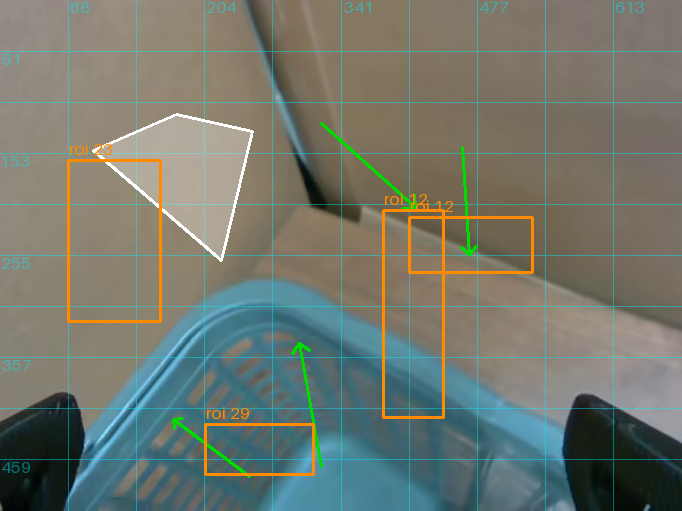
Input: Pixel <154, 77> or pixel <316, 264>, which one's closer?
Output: pixel <154, 77>
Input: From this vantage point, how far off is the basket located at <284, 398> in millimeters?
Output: 410 millimeters
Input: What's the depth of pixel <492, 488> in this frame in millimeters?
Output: 315 millimeters
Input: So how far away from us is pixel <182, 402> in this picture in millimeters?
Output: 321 millimeters
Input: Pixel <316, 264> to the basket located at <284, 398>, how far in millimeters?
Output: 291 millimeters
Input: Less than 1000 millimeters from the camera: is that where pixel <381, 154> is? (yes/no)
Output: yes
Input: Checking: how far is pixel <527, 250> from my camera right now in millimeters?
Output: 577 millimeters
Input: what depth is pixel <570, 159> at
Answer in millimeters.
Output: 439 millimeters
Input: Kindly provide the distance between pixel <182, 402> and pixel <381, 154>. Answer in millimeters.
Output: 388 millimeters
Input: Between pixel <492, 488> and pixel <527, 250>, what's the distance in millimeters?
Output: 333 millimeters
